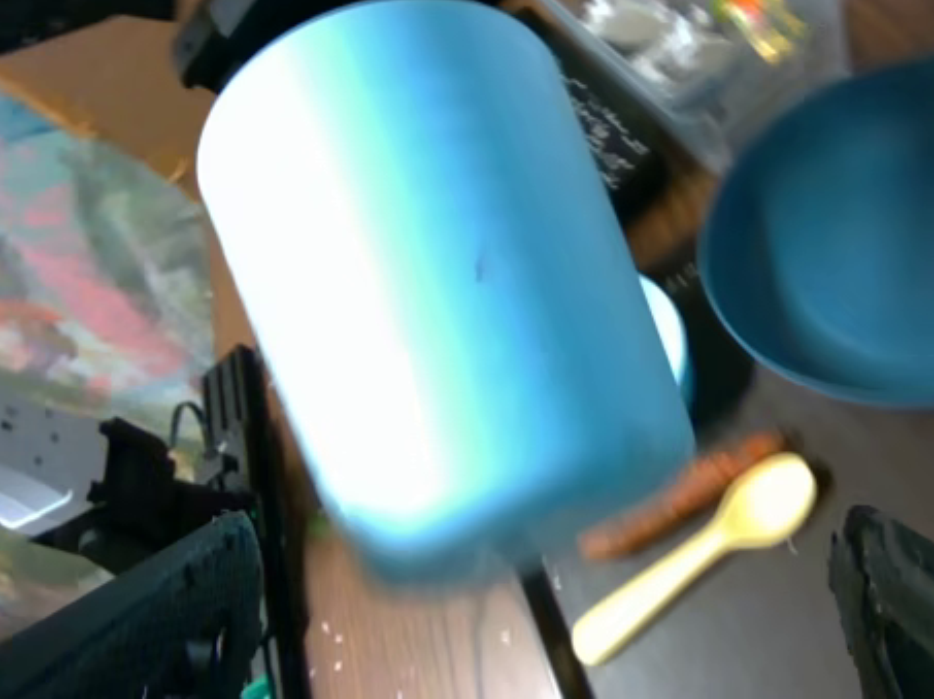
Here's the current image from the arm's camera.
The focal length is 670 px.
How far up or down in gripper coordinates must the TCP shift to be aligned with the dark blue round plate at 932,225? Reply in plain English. The TCP, moving up or down in gripper coordinates to center on the dark blue round plate at 932,225, needs to go 1.2 inches down.
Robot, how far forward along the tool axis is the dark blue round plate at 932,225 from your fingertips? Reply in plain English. In the gripper's forward direction, the gap from the tips to the dark blue round plate at 932,225 measures 11.2 inches.
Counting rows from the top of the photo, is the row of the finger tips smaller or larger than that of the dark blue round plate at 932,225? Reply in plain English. The row number is larger for the finger tips.
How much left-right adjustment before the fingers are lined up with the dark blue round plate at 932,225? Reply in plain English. Centering the tool tip on the dark blue round plate at 932,225 calls for a sideways translation of 8.5 inches to the right.
